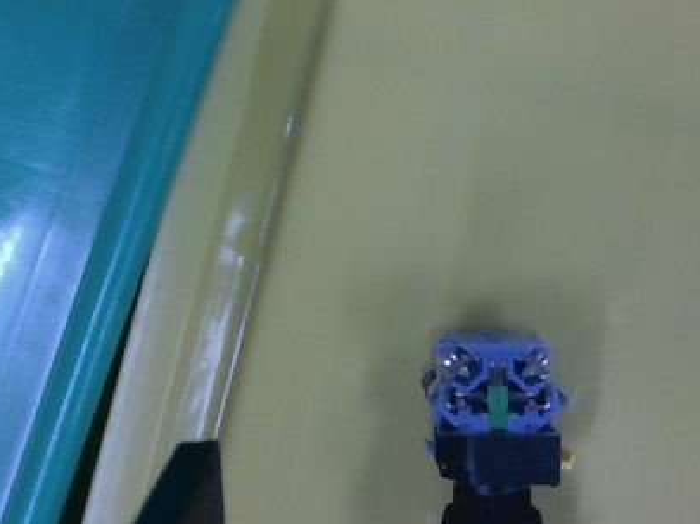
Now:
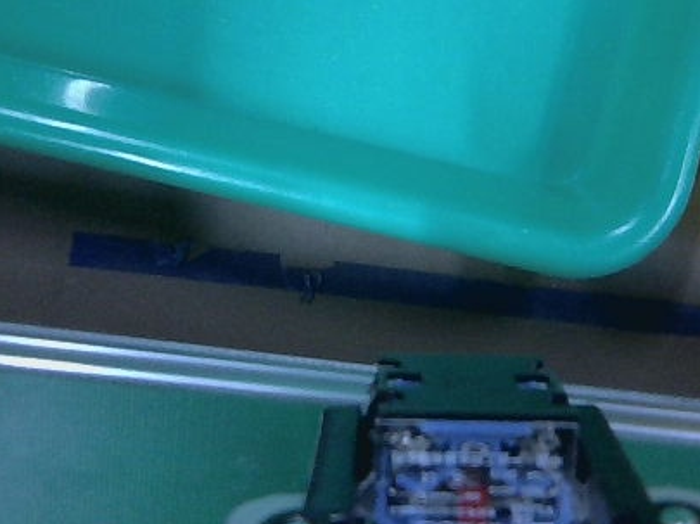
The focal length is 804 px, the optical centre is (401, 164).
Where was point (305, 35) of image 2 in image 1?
out of view
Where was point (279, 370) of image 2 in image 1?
out of view
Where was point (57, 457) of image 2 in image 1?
out of view
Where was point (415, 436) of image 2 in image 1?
moved
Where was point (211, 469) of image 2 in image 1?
out of view
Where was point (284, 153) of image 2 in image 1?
out of view
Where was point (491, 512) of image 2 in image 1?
on the gripper
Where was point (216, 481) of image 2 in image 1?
out of view
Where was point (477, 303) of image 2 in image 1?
out of view
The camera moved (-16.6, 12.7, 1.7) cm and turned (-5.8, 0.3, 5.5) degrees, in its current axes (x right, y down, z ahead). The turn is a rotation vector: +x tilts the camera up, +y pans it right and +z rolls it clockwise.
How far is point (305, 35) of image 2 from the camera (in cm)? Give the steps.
In image 1: out of view, so can't triangulate
Depth by eye ~ 22.4 cm
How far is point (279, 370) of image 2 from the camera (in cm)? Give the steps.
In image 1: out of view, so can't triangulate
Depth by eye ~ 17.5 cm
